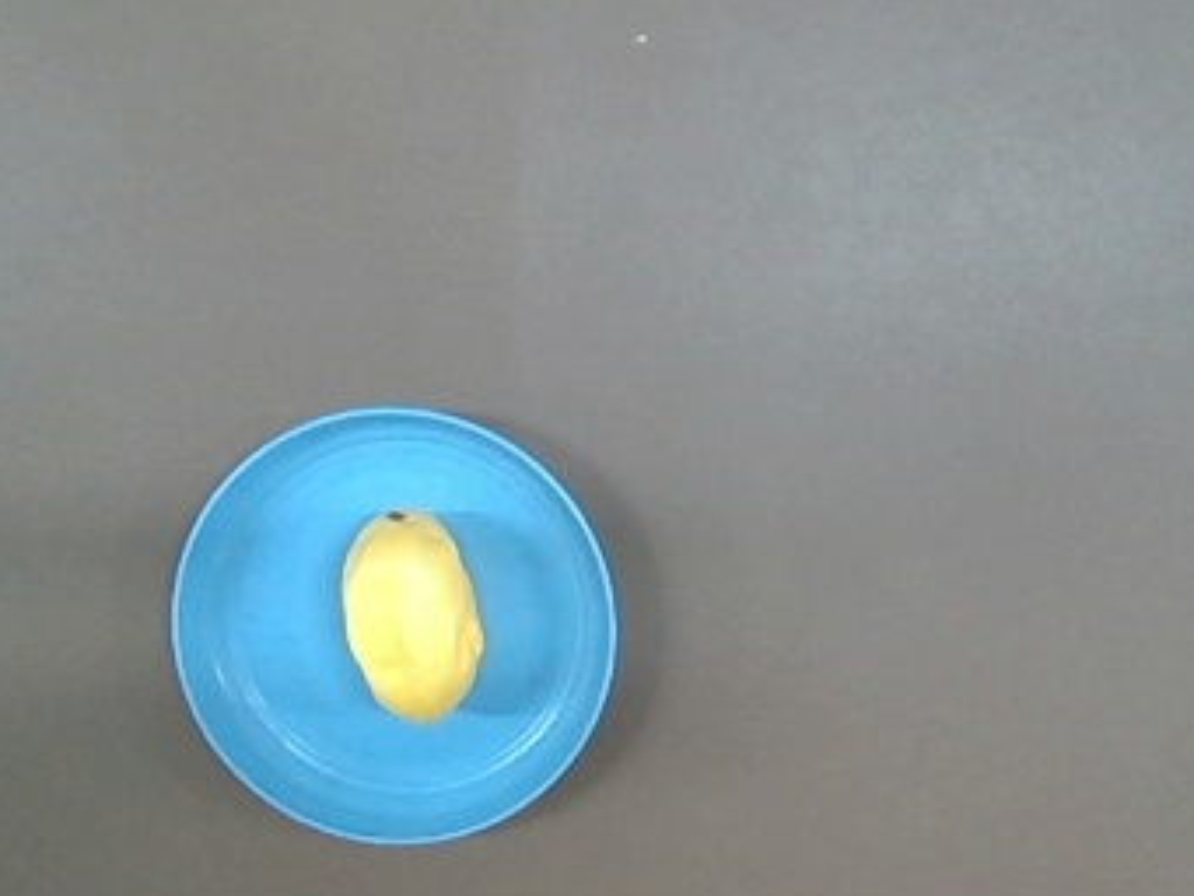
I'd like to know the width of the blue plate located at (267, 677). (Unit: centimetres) 19.6 cm
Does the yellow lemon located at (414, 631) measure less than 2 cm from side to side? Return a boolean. false
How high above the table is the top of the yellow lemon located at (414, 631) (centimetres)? 6.2 cm
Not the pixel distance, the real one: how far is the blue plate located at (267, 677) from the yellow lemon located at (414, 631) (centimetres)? 10.3 cm
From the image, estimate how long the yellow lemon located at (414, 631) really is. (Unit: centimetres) 9.1 cm
